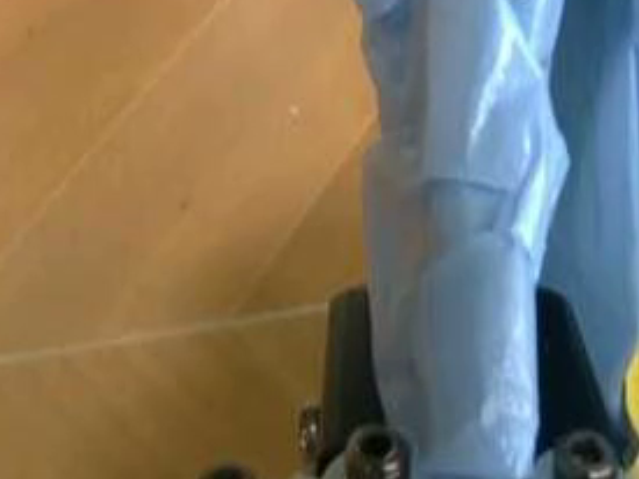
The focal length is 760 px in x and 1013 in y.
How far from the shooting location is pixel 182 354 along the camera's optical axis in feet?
1.543

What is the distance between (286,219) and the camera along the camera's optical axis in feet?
1.649

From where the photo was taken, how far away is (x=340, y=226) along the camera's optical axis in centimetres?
49.8

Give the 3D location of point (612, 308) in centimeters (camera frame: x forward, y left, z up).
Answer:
(18.1, -7.2, -1.3)

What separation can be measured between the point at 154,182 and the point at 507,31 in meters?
0.461

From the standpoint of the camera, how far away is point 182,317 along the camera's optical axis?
1.574ft

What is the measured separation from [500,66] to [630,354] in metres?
0.133

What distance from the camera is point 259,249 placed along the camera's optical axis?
495 mm

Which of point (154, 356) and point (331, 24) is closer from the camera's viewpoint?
point (154, 356)

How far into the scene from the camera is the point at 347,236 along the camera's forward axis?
1.625 ft

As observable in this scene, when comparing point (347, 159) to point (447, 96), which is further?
point (347, 159)

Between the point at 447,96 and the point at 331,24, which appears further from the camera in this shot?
the point at 331,24

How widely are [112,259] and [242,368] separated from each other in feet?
0.346

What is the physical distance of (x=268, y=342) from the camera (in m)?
0.470

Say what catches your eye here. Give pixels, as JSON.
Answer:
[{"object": "liner", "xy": [477, 408]}]

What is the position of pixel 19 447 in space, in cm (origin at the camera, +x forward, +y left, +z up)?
(45.3, 17.7, -9.3)

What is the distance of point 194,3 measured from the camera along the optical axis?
1.898ft

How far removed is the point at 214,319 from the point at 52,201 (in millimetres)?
133
